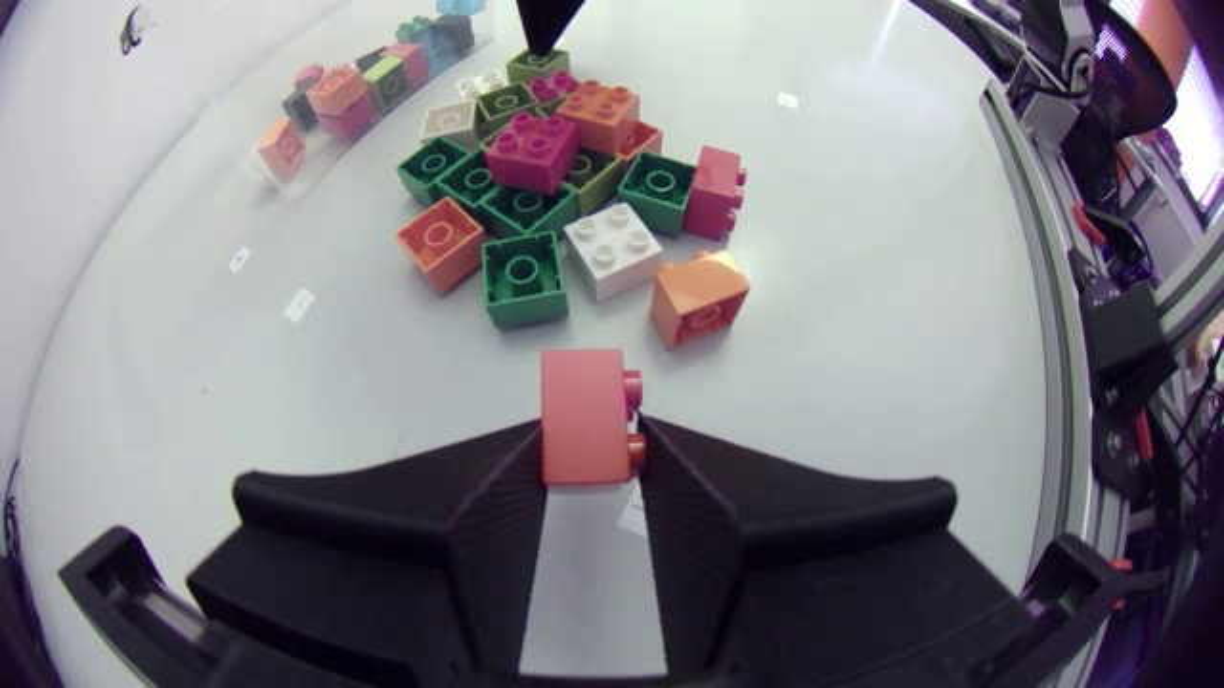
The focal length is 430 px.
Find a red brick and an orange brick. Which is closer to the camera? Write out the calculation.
Red brick: pixel (588, 415), depth ≈ 9.3 cm
Orange brick: pixel (699, 297), depth ≈ 15.3 cm
Depths: 9.3 < 15.3
Closer to the camera: red brick
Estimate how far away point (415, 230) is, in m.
0.188
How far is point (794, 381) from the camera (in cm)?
16.7
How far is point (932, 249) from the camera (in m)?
0.199
